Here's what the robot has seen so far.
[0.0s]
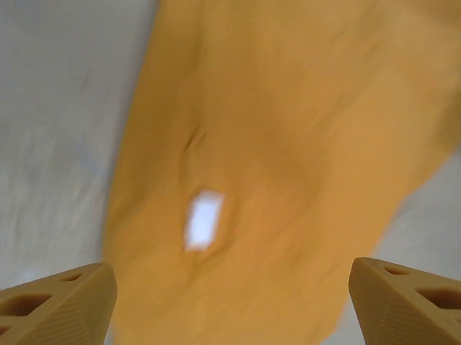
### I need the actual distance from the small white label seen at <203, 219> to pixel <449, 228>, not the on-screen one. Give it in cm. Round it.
about 29 centimetres

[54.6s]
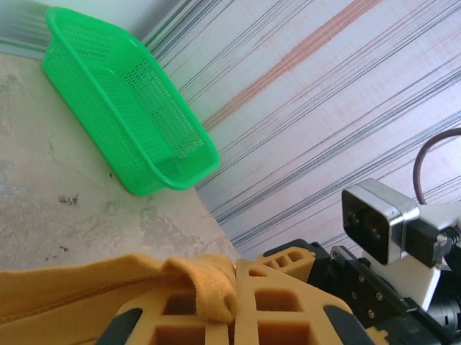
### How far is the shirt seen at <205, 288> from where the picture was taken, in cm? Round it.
about 7 centimetres

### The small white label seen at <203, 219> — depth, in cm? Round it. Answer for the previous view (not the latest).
about 21 centimetres

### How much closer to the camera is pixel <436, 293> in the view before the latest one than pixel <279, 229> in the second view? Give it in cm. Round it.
65 centimetres

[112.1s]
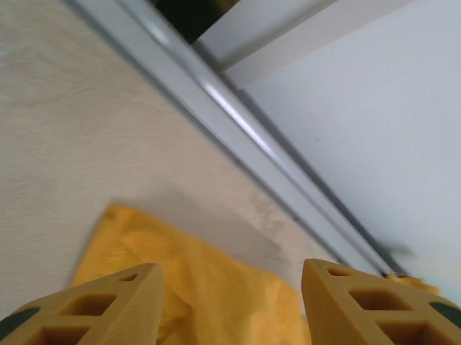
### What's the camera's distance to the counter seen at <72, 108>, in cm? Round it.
about 15 centimetres

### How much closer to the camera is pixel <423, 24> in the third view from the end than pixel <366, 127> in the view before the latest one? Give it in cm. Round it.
31 centimetres

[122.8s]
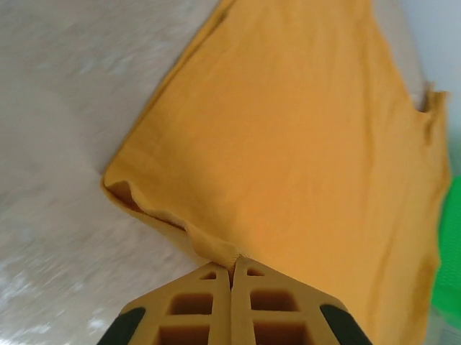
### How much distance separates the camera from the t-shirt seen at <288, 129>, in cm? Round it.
about 28 centimetres

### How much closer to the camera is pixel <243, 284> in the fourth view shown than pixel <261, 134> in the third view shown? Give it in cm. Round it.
16 centimetres

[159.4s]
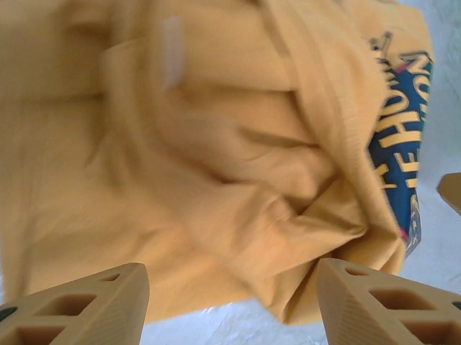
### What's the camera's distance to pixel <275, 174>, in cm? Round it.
about 16 centimetres

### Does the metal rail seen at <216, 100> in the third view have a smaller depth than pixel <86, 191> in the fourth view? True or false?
false

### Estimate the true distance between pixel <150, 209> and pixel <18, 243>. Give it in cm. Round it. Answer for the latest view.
about 7 centimetres

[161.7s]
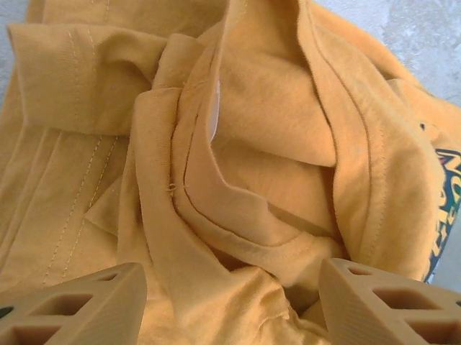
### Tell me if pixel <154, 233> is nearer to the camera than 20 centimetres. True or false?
true

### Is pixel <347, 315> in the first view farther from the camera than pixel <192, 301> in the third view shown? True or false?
true

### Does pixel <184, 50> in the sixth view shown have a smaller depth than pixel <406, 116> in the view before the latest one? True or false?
true

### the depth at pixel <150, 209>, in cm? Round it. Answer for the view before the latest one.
about 16 centimetres

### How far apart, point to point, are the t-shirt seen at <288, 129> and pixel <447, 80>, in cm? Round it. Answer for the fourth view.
about 55 centimetres

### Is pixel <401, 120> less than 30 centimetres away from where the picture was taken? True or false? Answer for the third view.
true

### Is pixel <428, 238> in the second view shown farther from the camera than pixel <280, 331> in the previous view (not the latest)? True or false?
false

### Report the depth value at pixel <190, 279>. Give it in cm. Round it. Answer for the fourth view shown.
about 8 centimetres

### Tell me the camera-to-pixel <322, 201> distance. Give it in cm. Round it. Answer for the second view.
about 67 centimetres

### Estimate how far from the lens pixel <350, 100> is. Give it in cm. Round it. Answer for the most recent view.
about 13 centimetres

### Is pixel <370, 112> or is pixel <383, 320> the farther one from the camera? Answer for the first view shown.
pixel <370, 112>

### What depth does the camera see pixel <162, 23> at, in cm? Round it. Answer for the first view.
about 20 centimetres

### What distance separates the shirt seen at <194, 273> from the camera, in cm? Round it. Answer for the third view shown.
about 17 centimetres

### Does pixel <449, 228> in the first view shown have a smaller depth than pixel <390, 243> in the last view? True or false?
false

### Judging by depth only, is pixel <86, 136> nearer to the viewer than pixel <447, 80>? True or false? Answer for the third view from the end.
true

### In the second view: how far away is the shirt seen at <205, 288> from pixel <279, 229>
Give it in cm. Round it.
about 68 centimetres

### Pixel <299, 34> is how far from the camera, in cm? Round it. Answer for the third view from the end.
about 28 centimetres

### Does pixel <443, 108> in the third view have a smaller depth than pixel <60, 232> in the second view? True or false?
true

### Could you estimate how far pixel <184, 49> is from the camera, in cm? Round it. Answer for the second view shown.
about 71 centimetres

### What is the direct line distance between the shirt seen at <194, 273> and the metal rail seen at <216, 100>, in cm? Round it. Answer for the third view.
about 12 centimetres

